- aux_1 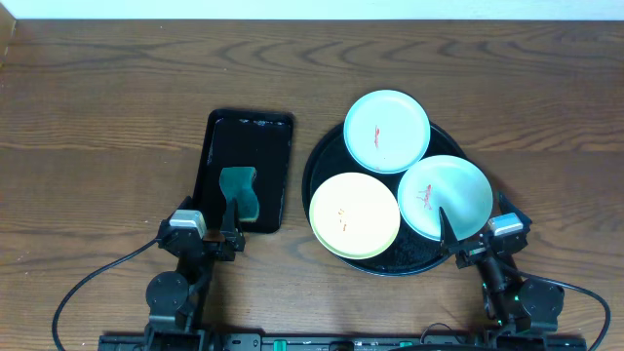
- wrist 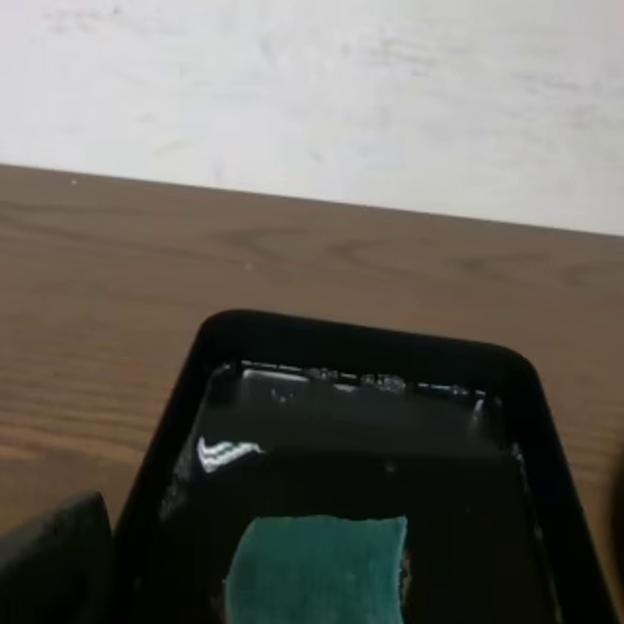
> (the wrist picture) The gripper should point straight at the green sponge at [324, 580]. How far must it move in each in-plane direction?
Just 1.8 centimeters left and 13.9 centimeters down.
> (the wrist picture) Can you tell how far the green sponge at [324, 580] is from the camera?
It's about 25.4 centimeters away.
